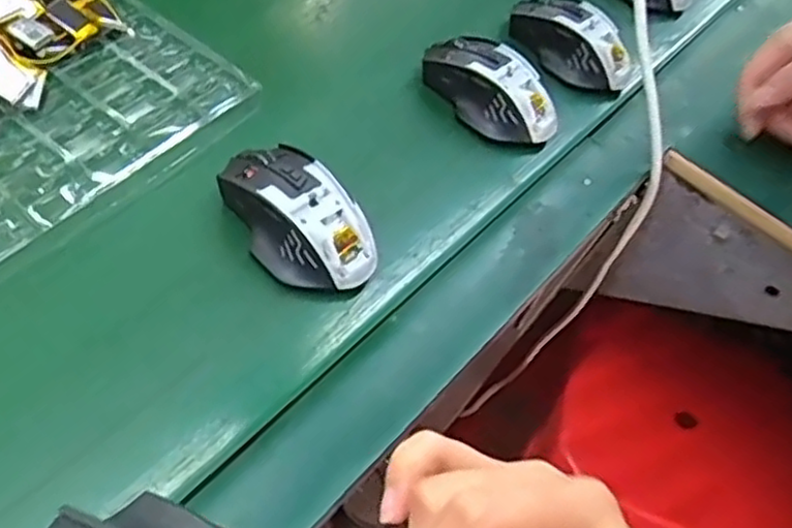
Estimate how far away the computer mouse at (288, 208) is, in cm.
43.7
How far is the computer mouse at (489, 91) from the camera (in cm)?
53.8
